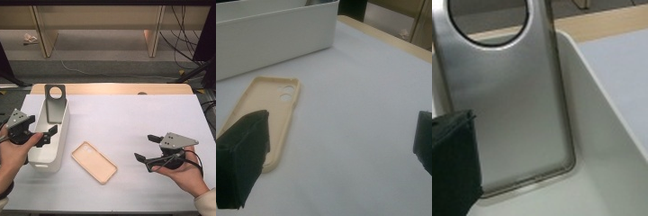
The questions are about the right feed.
camera-to-surface at x=503, y=99 minus camera-to-bin at x=630, y=143? Round it. Reply in plain English.
The gap is 7 centimeters.
how far is it the surface at x=481, y=30 to the silver case at x=497, y=71
Round it. Reply in plain English.
About 154 centimeters, straight-line.
When you look at this picture and think about how far things are from the camera, which would you say is nearer, the surface at x=481, y=30 or the silver case at x=497, y=71? Reply in plain English.
Pretty sure it's the silver case at x=497, y=71.
Camera-to-surface at x=620, y=91 range? Round it. Reply in plain English.
It's roughly 34 centimeters from the lens.
